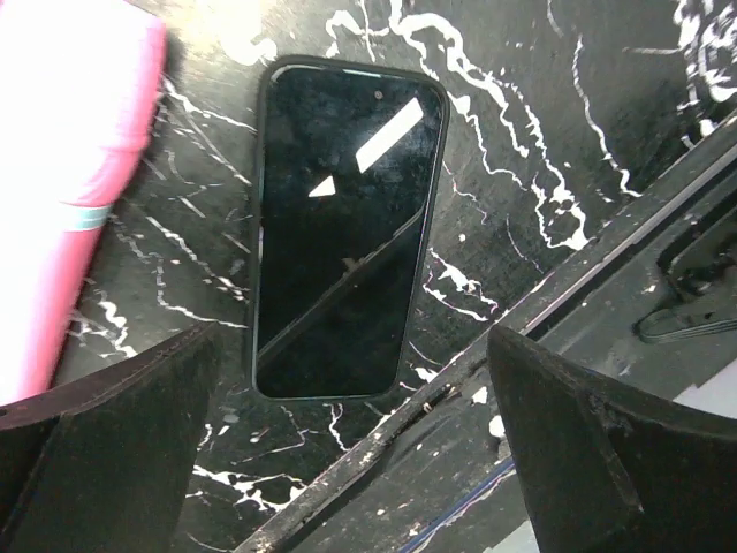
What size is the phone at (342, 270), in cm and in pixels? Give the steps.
Actual span ≈ 14.8 cm
Edges: (335, 398), (356, 63)
Apparent span = √((356 − 335)² + (398 − 63)²) = 336 px
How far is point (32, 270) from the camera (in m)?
0.144
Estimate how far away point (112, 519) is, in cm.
8.6
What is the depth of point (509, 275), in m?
0.231
